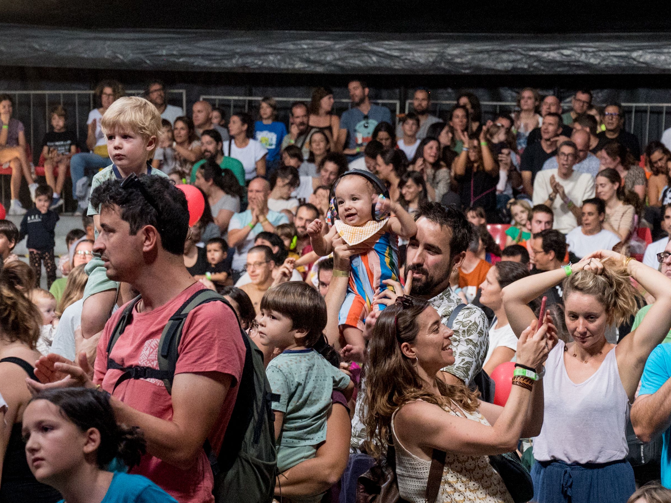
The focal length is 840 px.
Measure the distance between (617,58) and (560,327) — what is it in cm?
647

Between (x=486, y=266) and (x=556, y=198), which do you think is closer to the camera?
(x=486, y=266)

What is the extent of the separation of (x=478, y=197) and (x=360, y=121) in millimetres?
2234

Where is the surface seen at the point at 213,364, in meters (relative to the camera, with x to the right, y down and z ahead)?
(-0.32, 0.30, 2.19)

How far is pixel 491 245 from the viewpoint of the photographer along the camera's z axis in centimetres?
781

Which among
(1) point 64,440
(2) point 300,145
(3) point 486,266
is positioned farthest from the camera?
(2) point 300,145

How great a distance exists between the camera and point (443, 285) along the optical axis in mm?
3487

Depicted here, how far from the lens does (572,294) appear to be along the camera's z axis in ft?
12.5

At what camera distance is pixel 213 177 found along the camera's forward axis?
950cm

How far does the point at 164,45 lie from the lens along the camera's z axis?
10692 mm

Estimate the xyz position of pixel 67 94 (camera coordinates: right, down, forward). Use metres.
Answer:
(-4.00, -2.35, 12.57)

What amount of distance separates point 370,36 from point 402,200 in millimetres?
3048

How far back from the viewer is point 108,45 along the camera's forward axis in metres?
10.7

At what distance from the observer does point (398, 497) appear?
9.29ft

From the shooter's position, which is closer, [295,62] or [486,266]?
[486,266]

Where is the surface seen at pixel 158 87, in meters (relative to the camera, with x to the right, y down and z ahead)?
(-2.35, -2.17, 11.11)

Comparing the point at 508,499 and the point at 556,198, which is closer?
the point at 508,499

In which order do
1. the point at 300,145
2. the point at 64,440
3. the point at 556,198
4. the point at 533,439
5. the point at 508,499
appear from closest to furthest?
the point at 64,440, the point at 508,499, the point at 533,439, the point at 556,198, the point at 300,145

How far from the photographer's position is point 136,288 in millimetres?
2406

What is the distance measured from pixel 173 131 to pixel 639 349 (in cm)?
786

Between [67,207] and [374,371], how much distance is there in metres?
9.36

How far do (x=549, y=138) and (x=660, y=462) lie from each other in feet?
18.9

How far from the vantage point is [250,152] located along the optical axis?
1051 cm
